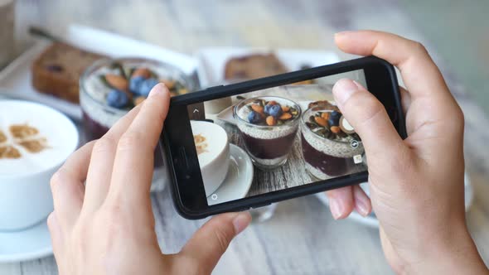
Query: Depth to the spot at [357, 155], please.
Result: 484 mm
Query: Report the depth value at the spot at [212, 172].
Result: 464 mm
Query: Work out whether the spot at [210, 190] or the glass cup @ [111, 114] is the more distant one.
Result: the glass cup @ [111, 114]
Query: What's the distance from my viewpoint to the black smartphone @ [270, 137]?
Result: 475 mm
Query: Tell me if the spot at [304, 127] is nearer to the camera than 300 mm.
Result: no
